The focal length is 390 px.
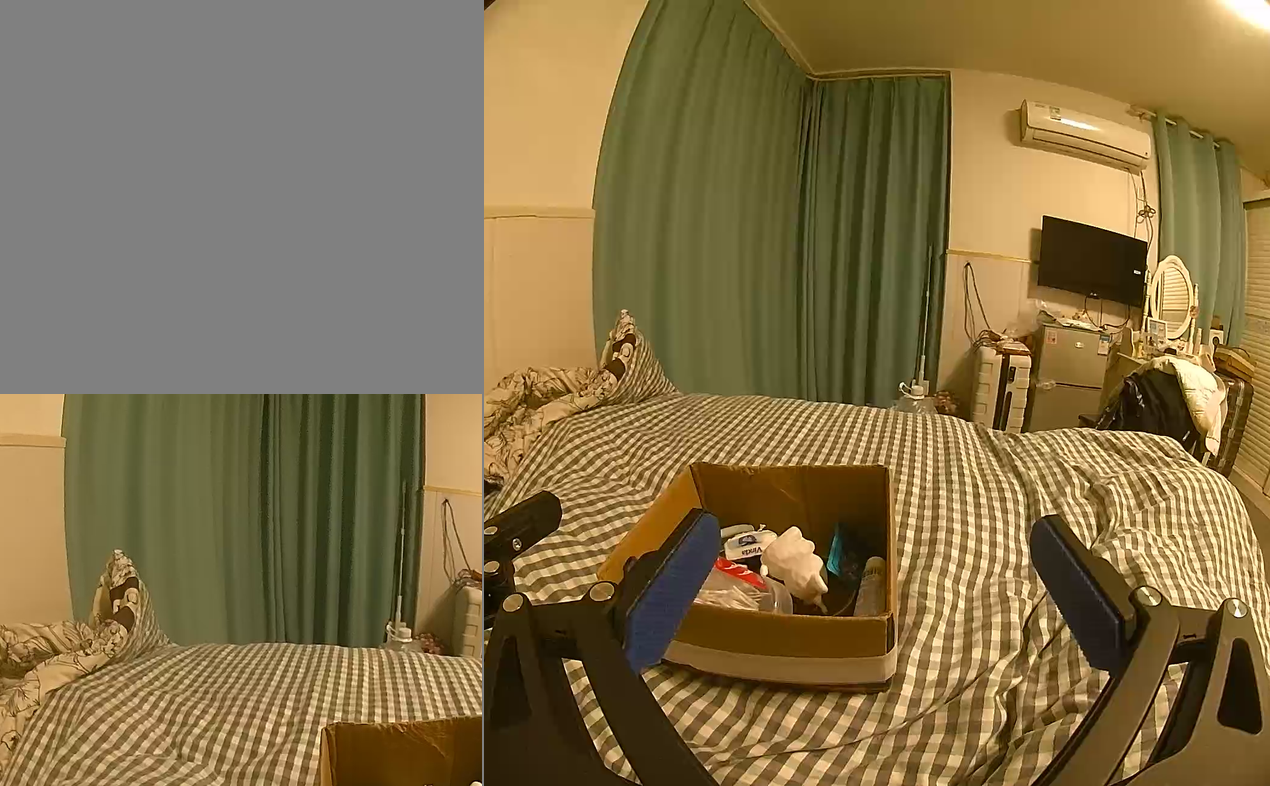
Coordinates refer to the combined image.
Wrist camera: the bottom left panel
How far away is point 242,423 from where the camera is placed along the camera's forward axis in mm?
1994

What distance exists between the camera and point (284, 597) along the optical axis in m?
2.460

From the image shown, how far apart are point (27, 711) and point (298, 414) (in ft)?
7.500

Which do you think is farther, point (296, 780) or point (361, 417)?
point (361, 417)

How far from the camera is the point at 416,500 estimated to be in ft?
6.877

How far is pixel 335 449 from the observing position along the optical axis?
87.88 inches

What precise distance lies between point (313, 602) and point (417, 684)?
1859mm

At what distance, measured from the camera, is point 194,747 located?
1.537 ft

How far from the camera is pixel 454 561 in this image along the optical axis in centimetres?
203.4

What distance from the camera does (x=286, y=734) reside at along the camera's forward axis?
0.477 meters

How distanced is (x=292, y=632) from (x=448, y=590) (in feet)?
3.291

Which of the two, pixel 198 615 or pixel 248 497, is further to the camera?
pixel 248 497

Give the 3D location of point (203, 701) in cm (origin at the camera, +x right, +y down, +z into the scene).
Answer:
(-6.1, 16.6, 58.2)

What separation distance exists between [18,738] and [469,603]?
1.845 metres

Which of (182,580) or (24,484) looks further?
(182,580)

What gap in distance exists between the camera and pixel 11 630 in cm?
62.7

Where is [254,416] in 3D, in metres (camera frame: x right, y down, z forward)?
(0.027, -1.040, 2.195)

